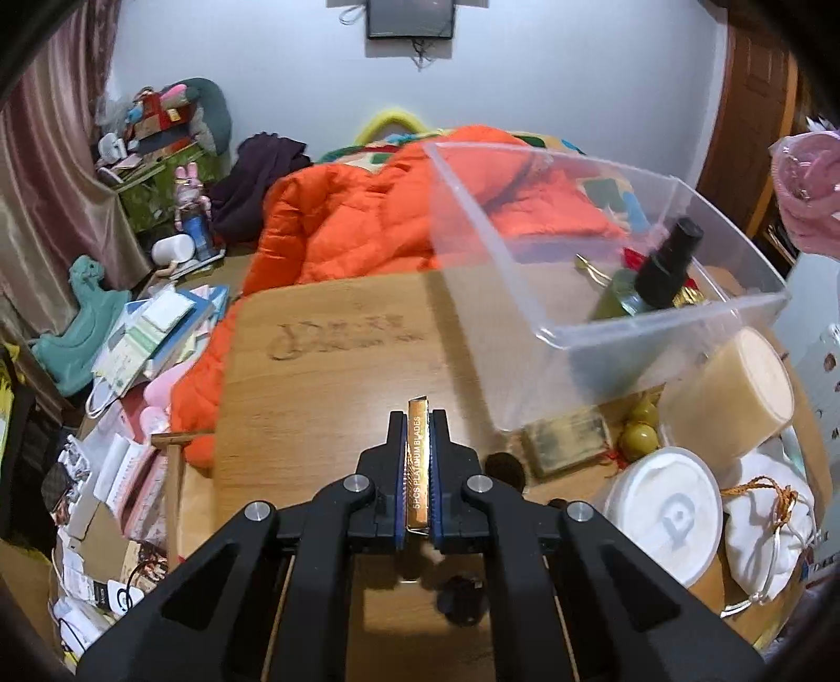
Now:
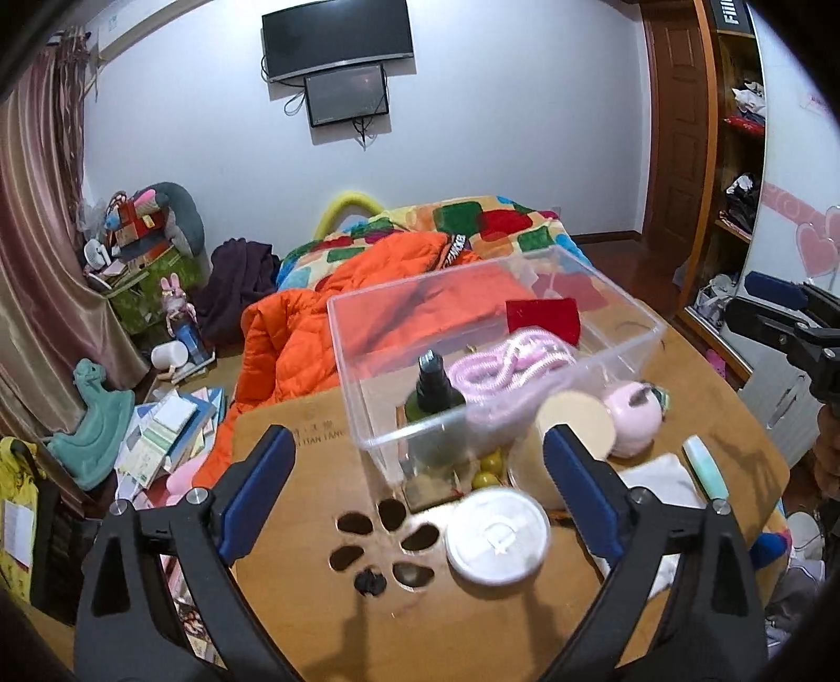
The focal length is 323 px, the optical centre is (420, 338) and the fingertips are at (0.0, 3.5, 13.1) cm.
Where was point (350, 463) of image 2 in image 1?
[437, 388]
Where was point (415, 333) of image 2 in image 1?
[514, 228]
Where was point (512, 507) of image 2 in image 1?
[688, 478]
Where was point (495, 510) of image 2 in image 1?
[672, 480]
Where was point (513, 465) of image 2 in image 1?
[667, 420]
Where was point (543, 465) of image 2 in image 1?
[736, 418]
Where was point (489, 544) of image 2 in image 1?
[666, 529]
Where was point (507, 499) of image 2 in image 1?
[682, 466]
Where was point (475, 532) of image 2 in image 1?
[652, 509]
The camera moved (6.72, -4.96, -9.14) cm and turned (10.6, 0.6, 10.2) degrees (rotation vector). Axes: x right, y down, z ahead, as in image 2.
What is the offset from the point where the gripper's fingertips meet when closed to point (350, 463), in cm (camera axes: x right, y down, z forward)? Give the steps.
Same point in image 1: (437, 388)
Lens distortion: small
Without the rotation = (437, 388) rotated by (-10.6, -0.6, -10.2) degrees = (449, 448)
Shift in x = 449 - 350 = 99 px
Pixels from centre = 449 - 420 = 29 px
Depth = (focal length × move right - pixels from centre × move ahead) / shift = (323 × 6.72 - 29 × (-9.14)) / 99 = (2170.56 - (-265.06)) / 99 = 2435.62 / 99 = 24.6 cm
Right of the camera ≈ -5.7 cm
Down from the camera ≈ 10.2 cm
Offset = (right, down, depth) - fingertips = (-5.7, 10.2, 24.6) - (0.0, 3.5, 13.1) = (-5.7, 6.7, 11.5) cm
If I closed now, would that point be between the fingertips? no
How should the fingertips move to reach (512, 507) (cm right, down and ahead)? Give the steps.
Same point in image 1: (688, 478)
Lens distortion: too large to triangulate
Depth by eye ≈ 17.4 cm
Right of the camera ≈ 5.7 cm
Down from the camera ≈ 10.4 cm
Offset = (right, down, depth) - fingertips = (5.7, 10.4, 17.4) - (0.0, 3.5, 13.1) = (5.7, 6.9, 4.3) cm
If I closed now, would that point be between the fingertips? no
